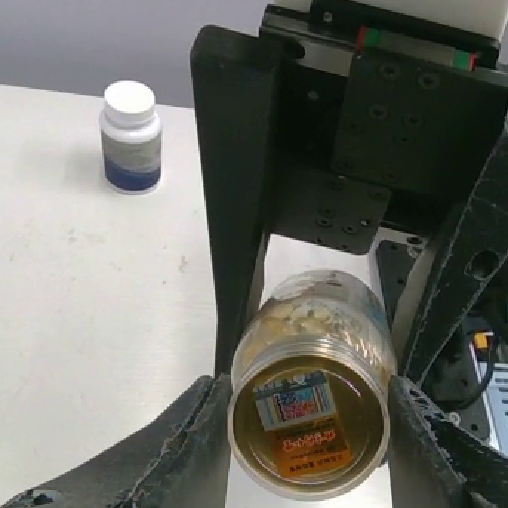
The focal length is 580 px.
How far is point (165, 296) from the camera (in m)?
0.47
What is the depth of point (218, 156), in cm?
15.7
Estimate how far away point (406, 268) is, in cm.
53.7
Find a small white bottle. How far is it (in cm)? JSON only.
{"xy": [134, 136], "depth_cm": 46.8}
